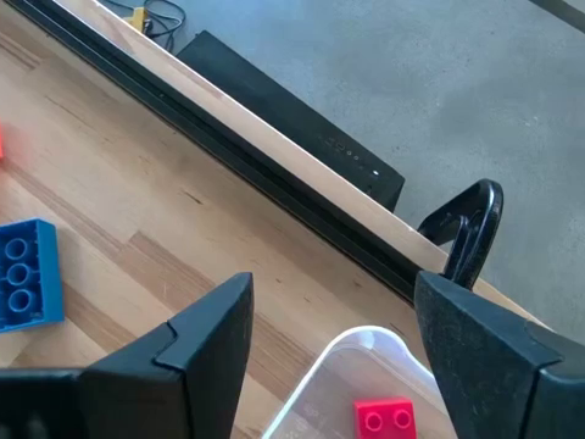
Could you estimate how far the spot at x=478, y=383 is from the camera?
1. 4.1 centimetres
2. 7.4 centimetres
2
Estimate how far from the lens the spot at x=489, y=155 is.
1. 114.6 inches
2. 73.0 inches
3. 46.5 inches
3
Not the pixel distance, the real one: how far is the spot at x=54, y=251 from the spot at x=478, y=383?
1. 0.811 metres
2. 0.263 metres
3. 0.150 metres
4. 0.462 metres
2
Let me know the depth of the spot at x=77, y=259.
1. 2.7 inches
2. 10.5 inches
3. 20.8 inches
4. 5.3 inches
2
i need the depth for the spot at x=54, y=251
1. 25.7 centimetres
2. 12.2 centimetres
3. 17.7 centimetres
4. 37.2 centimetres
1
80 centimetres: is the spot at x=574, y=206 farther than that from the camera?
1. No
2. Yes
2
